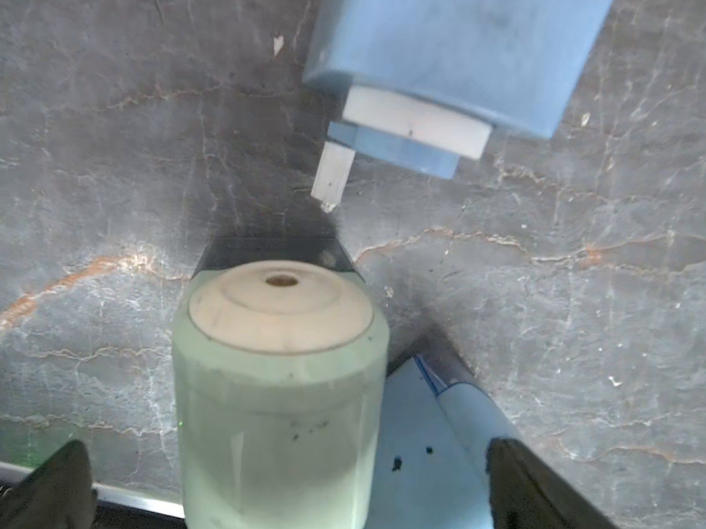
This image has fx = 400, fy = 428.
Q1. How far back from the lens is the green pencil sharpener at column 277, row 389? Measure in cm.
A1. About 8.3 centimeters

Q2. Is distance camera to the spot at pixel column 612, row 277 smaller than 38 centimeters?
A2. Yes

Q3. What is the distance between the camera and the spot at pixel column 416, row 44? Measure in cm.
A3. About 8.0 centimeters

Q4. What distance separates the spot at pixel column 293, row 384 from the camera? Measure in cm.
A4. About 8.3 centimeters

